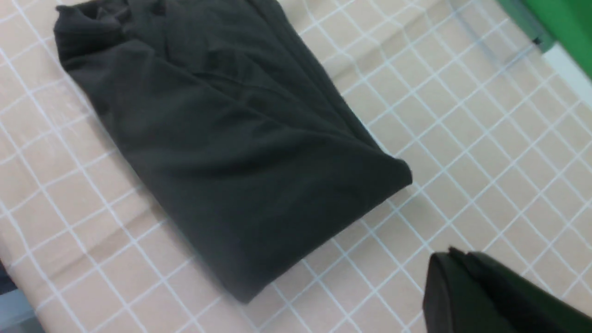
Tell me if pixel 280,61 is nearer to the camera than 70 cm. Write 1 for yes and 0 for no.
1
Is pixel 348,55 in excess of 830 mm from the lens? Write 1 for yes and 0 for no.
0
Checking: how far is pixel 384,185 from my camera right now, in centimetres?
42.1 cm, roughly.
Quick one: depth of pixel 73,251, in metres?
I'd say 0.384 m.
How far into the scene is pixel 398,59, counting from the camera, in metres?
It's roughly 0.490 m from the lens.
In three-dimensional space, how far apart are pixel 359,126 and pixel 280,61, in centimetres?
Straight line: 10.9 cm.
